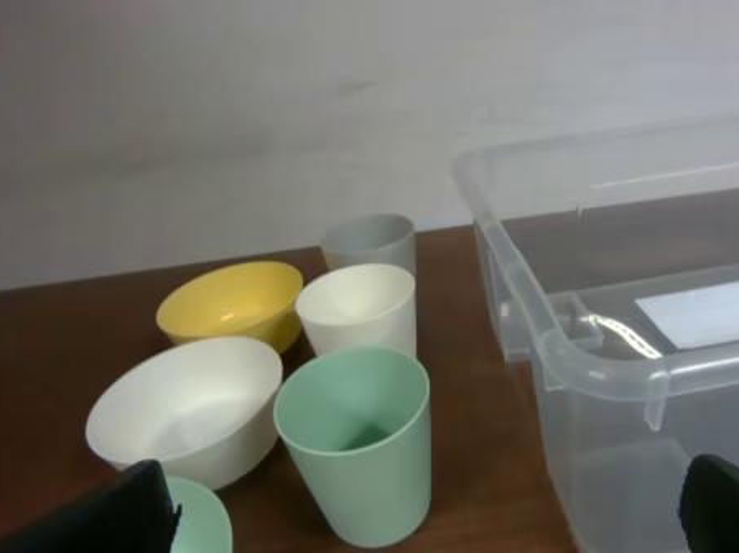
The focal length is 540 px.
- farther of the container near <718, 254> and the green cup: container
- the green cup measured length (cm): 9.8
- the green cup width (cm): 6.3
